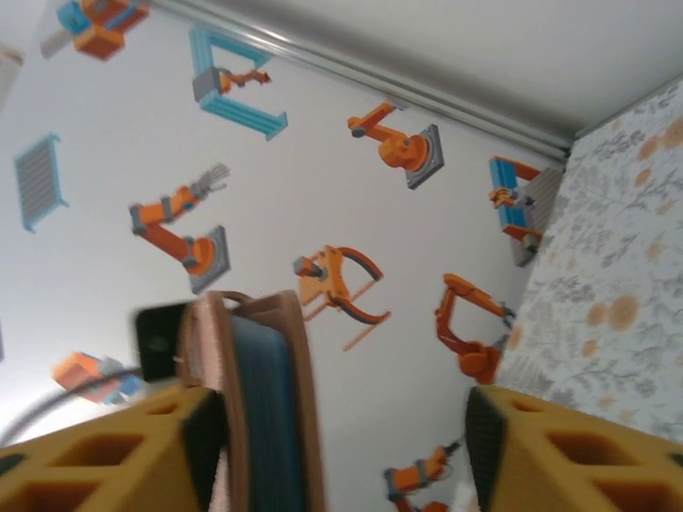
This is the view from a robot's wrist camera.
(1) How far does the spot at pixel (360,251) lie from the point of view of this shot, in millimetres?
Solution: Approx. 735 mm
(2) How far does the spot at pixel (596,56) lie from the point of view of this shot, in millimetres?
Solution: Approx. 576 mm
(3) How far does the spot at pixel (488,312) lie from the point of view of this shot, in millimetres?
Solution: Approx. 735 mm
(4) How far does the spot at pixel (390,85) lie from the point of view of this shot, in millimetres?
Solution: Approx. 747 mm
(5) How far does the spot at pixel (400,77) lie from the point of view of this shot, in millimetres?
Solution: Approx. 747 mm
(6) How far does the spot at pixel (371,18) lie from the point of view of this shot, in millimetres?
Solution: Approx. 686 mm
